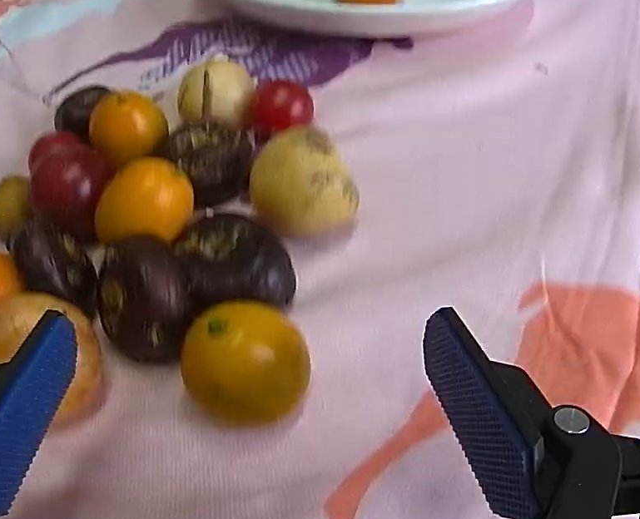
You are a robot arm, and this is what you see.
Along the optical axis, the spot at pixel <627, 83> lies beyond the spot at pixel <464, 346> by 6 in.
Along the optical axis, the spot at pixel <325, 83> lies beyond the spot at pixel <326, 229> by 3 in.
Along the optical axis, the spot at pixel <31, 70> lies beyond the spot at pixel <518, 354> by 5 in.
